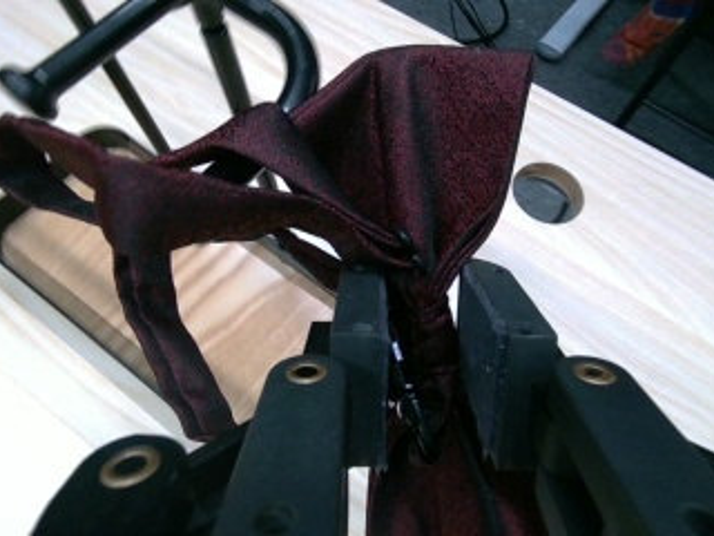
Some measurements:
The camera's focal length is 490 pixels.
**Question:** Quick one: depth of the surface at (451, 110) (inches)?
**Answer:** About 3.9 inches.

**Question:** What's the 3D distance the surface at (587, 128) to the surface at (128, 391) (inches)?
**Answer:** Close to 13.7 inches.

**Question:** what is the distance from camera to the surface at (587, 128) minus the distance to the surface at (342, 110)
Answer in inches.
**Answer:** Around 9.5 inches deeper.

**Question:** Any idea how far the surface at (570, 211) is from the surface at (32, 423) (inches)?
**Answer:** I get 13.4 inches.

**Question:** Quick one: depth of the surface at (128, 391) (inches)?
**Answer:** 10.5 inches or so.

